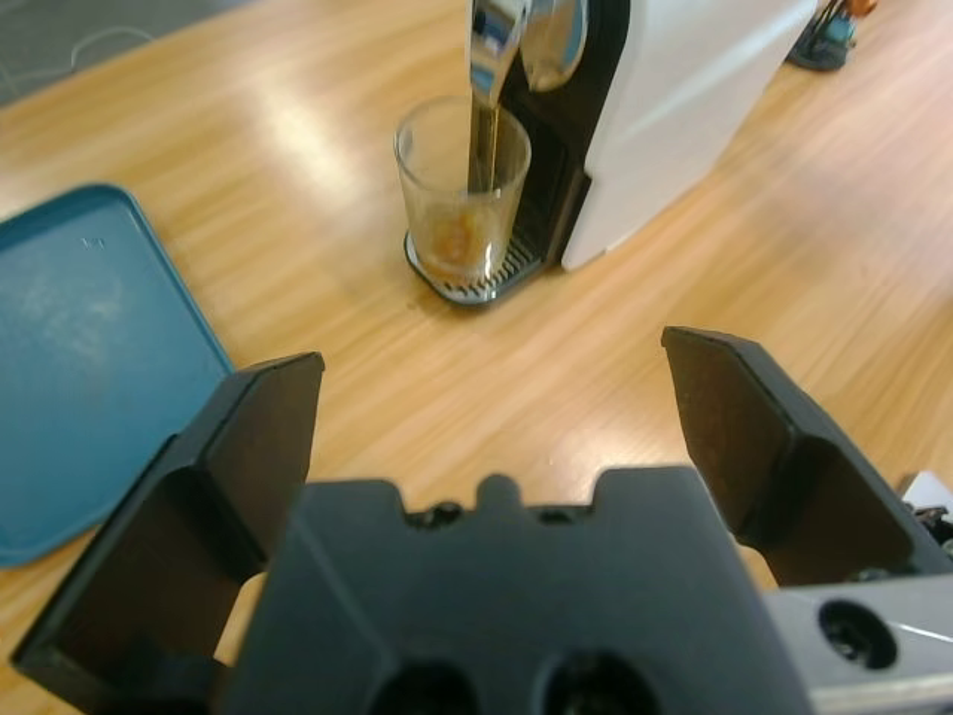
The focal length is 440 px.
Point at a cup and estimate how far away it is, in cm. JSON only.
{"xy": [462, 152], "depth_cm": 28.4}
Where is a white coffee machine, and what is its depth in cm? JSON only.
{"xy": [630, 93], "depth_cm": 19.7}
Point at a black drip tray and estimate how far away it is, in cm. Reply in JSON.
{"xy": [524, 261], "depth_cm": 31.4}
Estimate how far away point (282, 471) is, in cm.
9.4
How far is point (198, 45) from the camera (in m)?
0.395
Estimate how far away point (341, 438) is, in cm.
28.2
